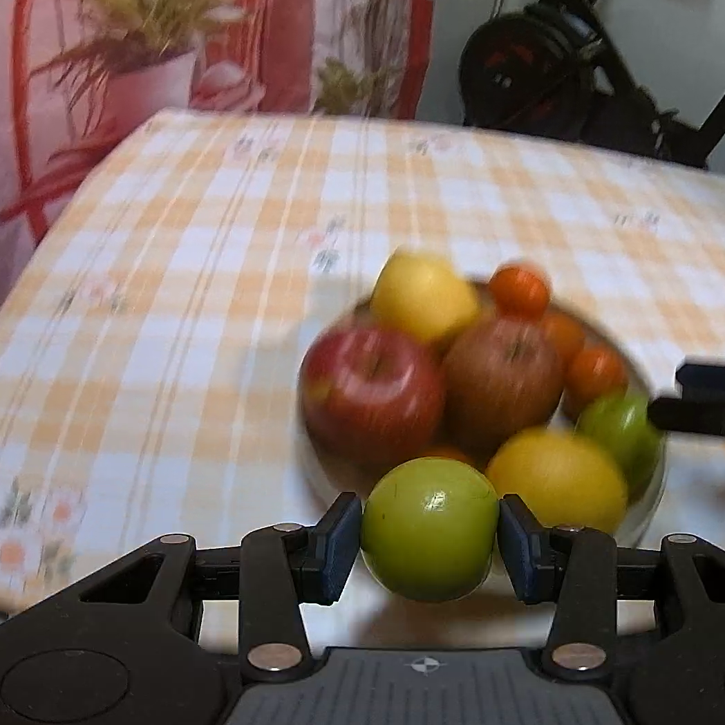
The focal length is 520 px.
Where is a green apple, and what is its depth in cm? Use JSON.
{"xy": [431, 514], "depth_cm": 13.3}
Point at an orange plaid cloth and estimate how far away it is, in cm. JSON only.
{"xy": [124, 405], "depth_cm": 25.2}
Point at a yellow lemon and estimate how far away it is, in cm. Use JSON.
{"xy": [562, 474], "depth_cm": 19.5}
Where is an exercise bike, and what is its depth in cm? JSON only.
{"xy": [531, 62], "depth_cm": 127.1}
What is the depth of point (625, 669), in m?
0.057
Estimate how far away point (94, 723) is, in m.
0.040
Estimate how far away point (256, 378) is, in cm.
27.7
